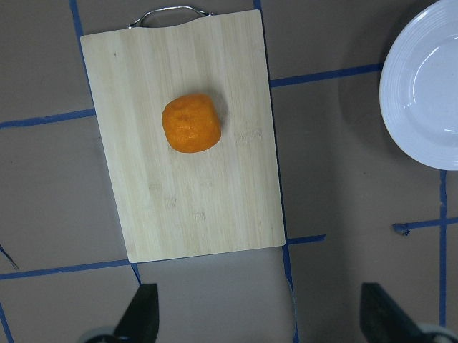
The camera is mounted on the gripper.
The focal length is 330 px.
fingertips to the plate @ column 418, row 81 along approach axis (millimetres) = 302
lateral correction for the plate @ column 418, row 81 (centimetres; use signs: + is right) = 24
